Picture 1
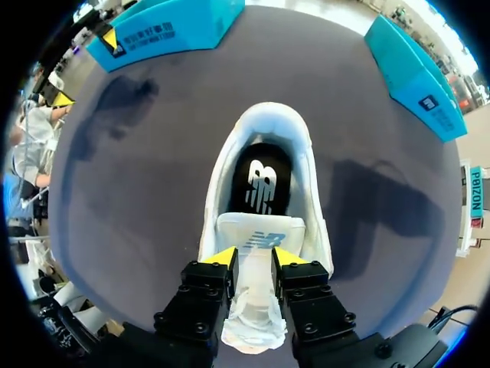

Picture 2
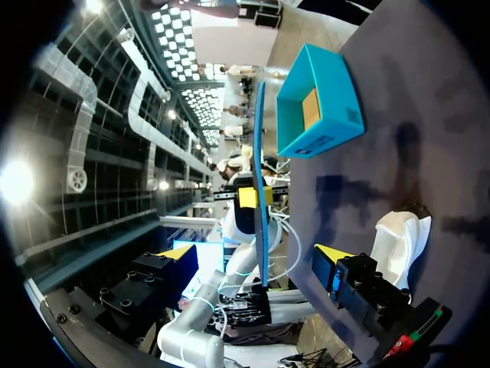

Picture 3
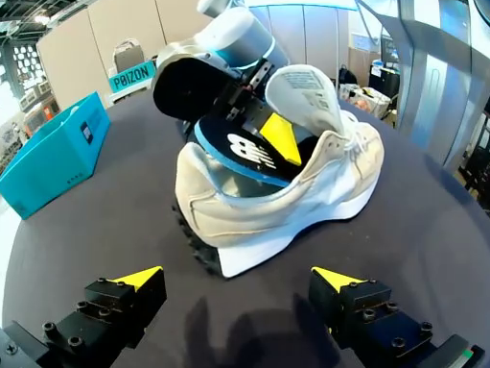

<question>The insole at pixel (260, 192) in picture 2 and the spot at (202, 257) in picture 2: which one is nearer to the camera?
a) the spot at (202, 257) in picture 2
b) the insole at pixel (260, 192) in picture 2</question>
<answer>b)</answer>
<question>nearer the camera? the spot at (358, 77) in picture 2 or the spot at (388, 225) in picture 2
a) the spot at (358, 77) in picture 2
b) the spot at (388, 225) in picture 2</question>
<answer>b)</answer>
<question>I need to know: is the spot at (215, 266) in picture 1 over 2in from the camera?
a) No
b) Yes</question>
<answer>b)</answer>
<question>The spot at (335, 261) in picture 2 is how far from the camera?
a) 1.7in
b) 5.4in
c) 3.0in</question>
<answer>c)</answer>
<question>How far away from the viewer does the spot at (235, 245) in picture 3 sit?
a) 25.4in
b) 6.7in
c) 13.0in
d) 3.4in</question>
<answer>b)</answer>
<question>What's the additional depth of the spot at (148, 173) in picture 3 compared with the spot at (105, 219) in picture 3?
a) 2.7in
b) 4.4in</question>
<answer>a)</answer>
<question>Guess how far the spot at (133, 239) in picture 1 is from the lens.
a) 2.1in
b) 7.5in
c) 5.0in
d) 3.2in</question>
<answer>b)</answer>
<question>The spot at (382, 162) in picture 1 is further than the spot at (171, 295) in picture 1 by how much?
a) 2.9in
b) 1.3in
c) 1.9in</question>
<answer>b)</answer>
